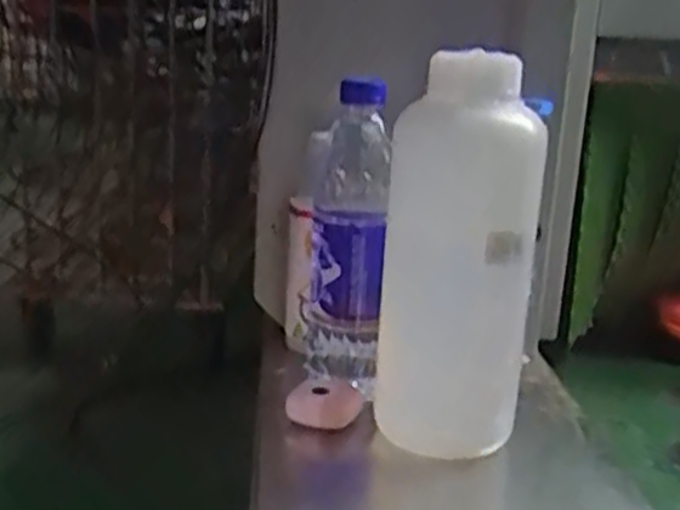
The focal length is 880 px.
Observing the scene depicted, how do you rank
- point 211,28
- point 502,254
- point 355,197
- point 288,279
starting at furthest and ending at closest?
point 211,28
point 288,279
point 355,197
point 502,254

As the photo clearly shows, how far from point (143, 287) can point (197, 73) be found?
579mm

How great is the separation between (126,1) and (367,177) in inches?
72.18

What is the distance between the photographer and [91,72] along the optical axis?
2.25 metres

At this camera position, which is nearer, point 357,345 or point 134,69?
point 357,345

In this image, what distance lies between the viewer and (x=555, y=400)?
0.66 meters

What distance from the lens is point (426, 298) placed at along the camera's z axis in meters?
0.58

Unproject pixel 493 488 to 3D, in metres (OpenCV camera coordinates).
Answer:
(0.094, 0.143, 0.542)

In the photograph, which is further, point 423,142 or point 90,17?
point 90,17

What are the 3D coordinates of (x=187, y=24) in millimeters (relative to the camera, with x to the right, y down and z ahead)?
(-391, -590, 2233)

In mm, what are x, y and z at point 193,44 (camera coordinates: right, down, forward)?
(-370, -534, 2206)

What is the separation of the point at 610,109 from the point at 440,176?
20.9 centimetres

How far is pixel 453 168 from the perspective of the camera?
1.738 ft

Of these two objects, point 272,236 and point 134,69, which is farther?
point 134,69

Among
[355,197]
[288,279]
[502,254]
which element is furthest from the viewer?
[288,279]

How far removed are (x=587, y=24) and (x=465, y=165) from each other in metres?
0.23

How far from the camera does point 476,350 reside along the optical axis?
56.9 cm

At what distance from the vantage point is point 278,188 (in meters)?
0.72

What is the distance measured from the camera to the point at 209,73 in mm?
2245

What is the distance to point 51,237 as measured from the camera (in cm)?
235.6

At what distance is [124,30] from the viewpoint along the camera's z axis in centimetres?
222.5

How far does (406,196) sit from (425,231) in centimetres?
2.6

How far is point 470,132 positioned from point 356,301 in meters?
0.15
